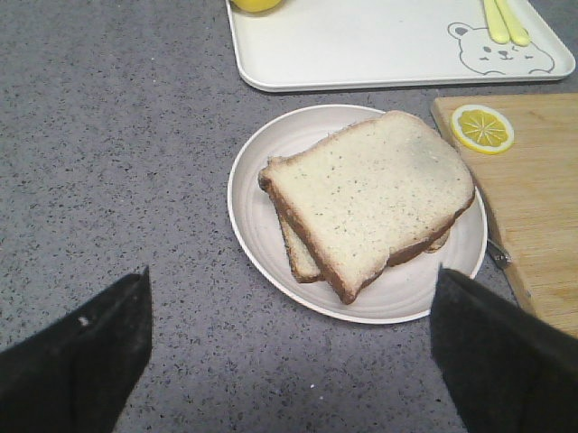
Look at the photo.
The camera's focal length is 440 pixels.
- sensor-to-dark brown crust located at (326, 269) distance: 28.9 centimeters
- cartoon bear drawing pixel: (502, 52)
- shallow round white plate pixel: (249, 200)
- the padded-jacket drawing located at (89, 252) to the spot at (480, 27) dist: Not in this picture
